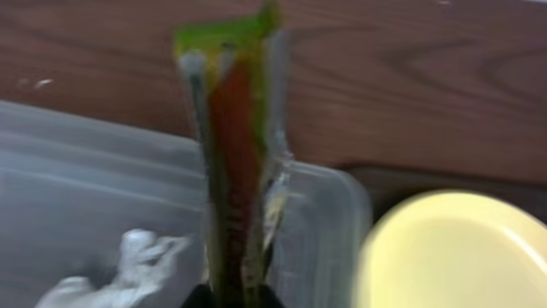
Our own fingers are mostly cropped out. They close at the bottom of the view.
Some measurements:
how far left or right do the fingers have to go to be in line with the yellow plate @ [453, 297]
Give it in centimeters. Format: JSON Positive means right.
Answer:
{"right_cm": 17.0}
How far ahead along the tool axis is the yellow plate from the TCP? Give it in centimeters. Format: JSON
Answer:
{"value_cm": 11.4}
